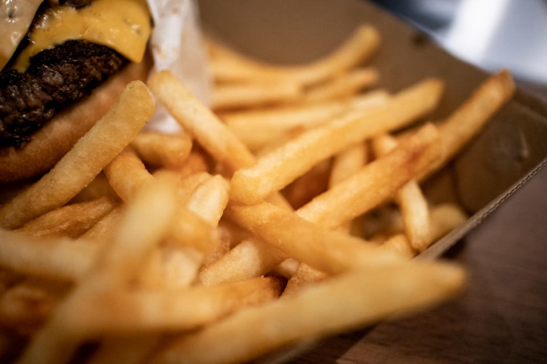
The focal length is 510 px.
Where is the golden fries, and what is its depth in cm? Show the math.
Pixel: (329, 143)
Endpoints: (230, 192), (440, 86)
Size in the image = sqrt((440 - 230)^2 + (192 - 86)^2) = 235 px
Real size ≈ 7.5 cm
Depth = focal length * real size / size in the image = 510 * 7.5 / 235 = 16.3 cm
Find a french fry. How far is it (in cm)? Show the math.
Pixel: (334, 205)
Endpoints: (204, 284), (436, 142)
Size in the image = sqrt((436 - 204)^2 + (284 - 142)^2) = 272 px
Real size ≈ 8.3 cm
Depth = focal length * real size / size in the image = 510 * 8.3 / 272 = 15.6 cm
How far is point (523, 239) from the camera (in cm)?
20.5
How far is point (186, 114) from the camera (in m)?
0.159
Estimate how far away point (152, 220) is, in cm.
11.2
